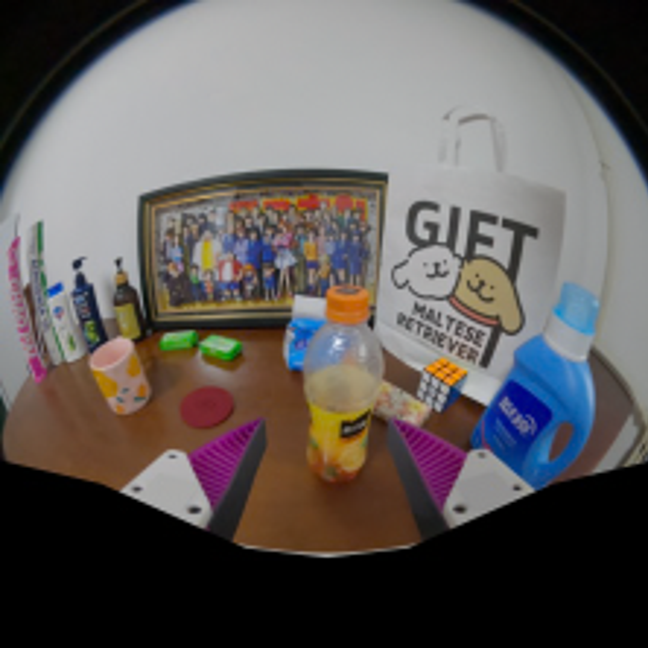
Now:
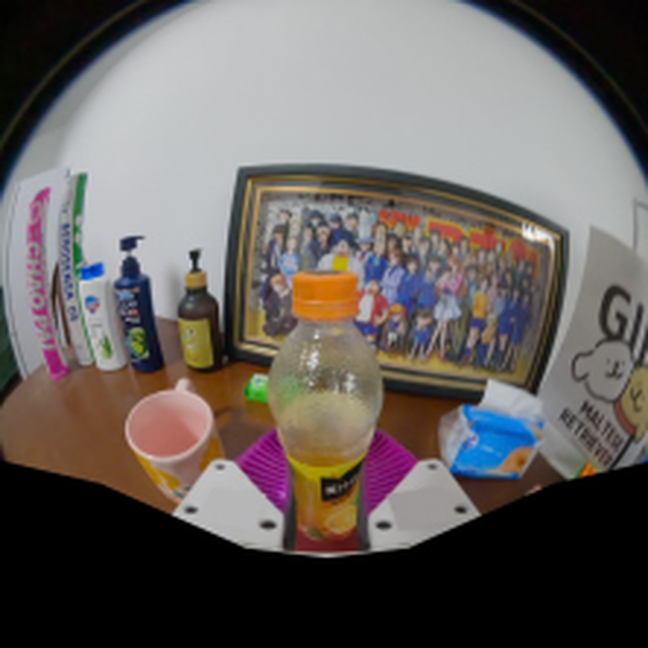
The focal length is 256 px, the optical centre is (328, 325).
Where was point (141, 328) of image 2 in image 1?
[92, 320]
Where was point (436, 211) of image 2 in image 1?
[269, 192]
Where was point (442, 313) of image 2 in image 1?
[281, 263]
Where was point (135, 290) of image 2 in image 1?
[85, 294]
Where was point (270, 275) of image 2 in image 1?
[166, 265]
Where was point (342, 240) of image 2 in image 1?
[206, 230]
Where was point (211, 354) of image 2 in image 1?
[138, 328]
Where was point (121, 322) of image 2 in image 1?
[79, 320]
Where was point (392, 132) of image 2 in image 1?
[240, 141]
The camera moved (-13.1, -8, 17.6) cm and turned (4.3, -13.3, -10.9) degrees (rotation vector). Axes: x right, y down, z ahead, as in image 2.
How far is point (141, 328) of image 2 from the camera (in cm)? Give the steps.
Match in image 1: (92, 320)
Lens distortion: too large to triangulate
Depth by eye ≈ 34.6 cm
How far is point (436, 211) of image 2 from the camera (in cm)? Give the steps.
Match in image 1: (269, 192)
Lens distortion: too large to triangulate
Depth by eye ≈ 35.2 cm
